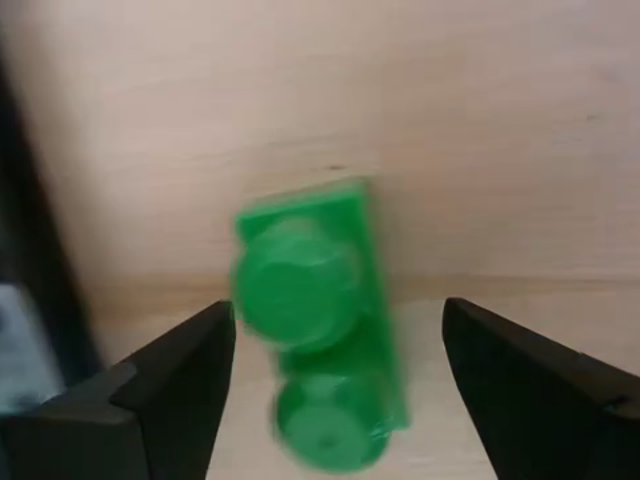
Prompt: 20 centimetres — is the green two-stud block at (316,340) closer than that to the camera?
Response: yes

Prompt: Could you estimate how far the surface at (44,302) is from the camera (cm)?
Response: 12.2 centimetres

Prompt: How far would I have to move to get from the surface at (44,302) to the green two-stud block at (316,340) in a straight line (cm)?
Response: 8.6 centimetres

